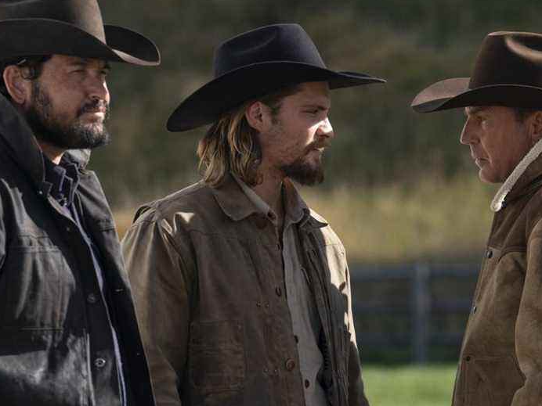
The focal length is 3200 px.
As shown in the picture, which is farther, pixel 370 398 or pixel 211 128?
pixel 370 398

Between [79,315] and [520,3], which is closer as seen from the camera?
[79,315]

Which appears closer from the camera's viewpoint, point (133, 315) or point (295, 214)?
point (133, 315)

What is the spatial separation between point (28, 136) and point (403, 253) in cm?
3643

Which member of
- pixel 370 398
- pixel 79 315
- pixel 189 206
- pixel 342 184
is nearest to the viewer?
pixel 79 315

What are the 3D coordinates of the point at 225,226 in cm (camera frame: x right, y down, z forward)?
(-12, 6, 842)

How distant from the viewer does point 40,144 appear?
24.0 feet

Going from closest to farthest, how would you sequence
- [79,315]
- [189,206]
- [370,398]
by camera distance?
1. [79,315]
2. [189,206]
3. [370,398]

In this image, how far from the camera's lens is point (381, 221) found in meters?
45.5

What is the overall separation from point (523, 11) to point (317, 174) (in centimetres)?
5090

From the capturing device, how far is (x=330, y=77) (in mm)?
8634

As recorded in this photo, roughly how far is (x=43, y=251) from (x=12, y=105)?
45cm

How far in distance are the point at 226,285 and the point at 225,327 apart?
0.41 ft

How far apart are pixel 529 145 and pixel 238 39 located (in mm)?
1217

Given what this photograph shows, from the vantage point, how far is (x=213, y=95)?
8.71m

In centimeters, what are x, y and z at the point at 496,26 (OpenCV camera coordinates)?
(414, -325, 5877)

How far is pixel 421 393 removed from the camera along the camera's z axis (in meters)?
28.6

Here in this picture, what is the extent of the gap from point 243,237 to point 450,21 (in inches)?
1999

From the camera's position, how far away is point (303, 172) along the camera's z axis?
28.2ft

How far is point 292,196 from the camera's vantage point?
8.79 m

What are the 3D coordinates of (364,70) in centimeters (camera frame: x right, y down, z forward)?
(156, -221, 5357)

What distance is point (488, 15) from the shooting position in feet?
194

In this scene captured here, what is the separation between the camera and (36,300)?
680 centimetres
